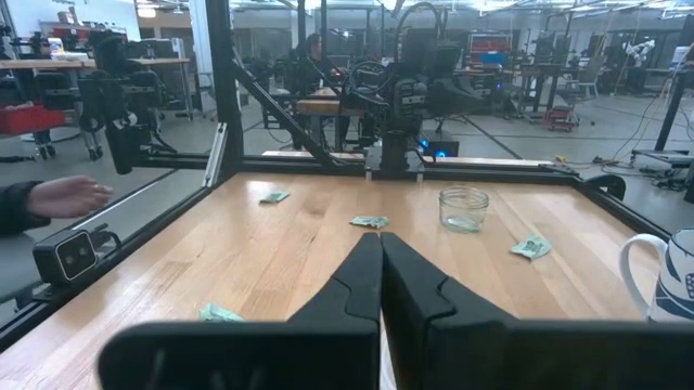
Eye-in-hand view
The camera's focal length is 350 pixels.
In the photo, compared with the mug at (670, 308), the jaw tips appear higher.
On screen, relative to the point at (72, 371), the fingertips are higher.
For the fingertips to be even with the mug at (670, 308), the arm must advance 5.3 in.
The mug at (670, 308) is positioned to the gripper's right.
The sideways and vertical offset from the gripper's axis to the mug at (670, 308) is 9.8 in right and 5.0 in down.
